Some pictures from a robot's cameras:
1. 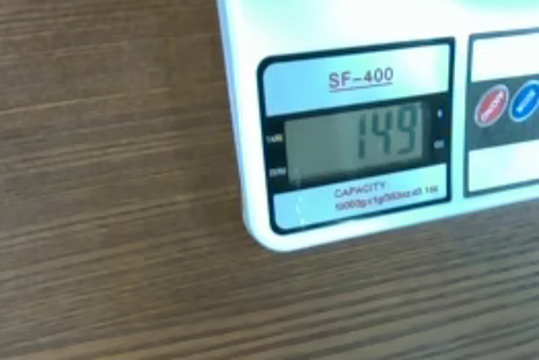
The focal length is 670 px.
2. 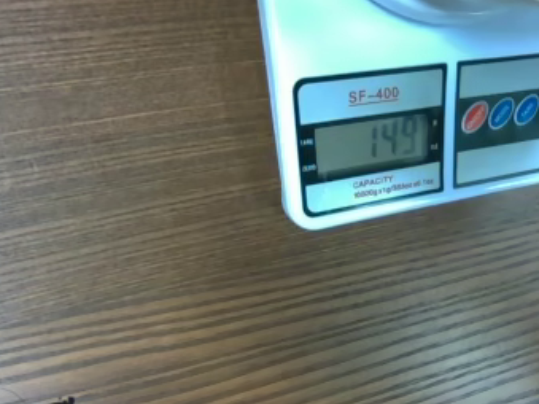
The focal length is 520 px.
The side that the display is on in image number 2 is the right.
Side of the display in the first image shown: right.
